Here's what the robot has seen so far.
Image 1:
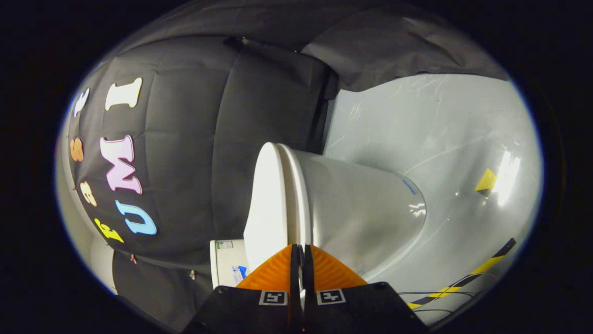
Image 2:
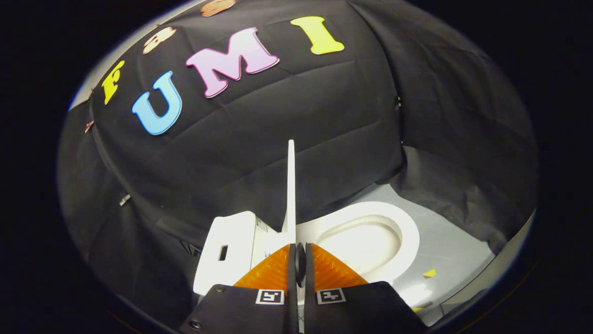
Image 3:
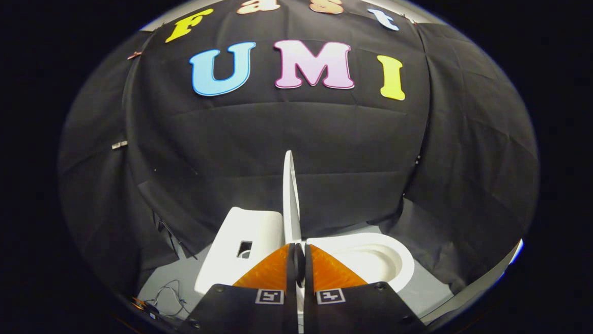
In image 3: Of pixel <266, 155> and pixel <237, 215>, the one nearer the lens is pixel <237, 215>.
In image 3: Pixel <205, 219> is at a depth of 100.8 centimetres.
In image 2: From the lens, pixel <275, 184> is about 93.2 centimetres away.
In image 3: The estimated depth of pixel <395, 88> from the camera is 67.9 centimetres.
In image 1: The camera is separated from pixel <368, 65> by 59.0 centimetres.
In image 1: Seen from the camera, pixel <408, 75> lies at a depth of 43.6 centimetres.
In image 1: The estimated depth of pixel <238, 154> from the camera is 81.6 centimetres.
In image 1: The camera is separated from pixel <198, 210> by 81.6 centimetres.
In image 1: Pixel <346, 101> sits 85.4 centimetres from the camera.
